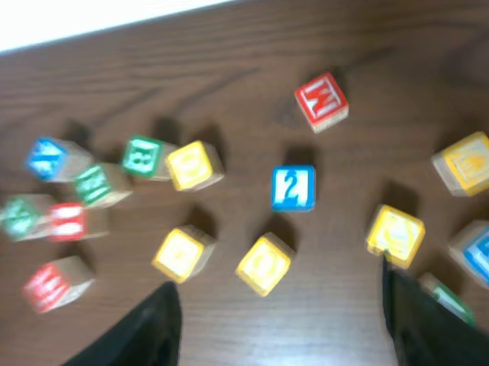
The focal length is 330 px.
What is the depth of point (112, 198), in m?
0.292
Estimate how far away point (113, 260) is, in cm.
30.6
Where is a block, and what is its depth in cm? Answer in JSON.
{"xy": [320, 96], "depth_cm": 24.3}
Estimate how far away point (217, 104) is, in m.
0.292
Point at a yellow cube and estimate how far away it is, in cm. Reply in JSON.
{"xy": [395, 235], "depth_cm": 22.9}
